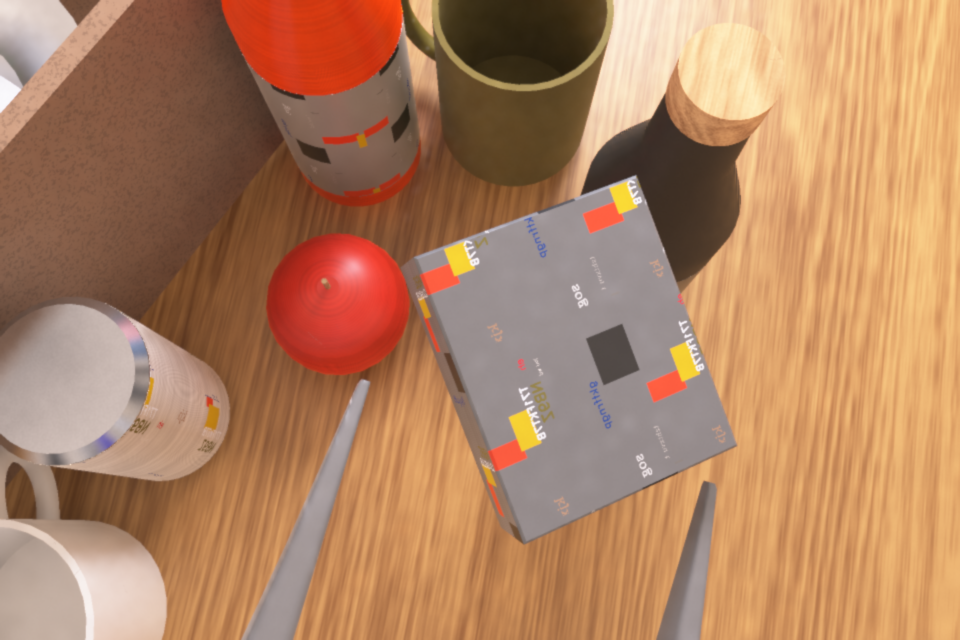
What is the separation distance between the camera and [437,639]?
428 millimetres

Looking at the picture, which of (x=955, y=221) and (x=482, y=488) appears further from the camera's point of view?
(x=955, y=221)

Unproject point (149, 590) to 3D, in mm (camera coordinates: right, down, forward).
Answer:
(-156, 128, 413)

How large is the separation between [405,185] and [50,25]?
0.625 ft

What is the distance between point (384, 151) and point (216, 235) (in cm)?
11.5

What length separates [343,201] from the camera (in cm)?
47.4

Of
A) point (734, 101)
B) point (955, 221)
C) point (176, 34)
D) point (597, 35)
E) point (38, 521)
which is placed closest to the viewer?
point (734, 101)

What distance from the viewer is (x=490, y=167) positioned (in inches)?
18.21

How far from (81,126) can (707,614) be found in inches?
14.05

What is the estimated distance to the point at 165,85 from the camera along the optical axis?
364mm

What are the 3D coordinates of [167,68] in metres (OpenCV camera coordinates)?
(-0.128, -0.103, 0.358)

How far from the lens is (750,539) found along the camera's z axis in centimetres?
44.0

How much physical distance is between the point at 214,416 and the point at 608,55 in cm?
29.4

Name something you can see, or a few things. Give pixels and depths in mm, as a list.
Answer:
- can [105,394]: 332 mm

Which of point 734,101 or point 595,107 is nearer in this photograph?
point 734,101

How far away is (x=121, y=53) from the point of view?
32.8cm

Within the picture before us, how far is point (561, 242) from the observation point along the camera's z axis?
23.9cm

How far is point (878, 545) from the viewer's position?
439 mm
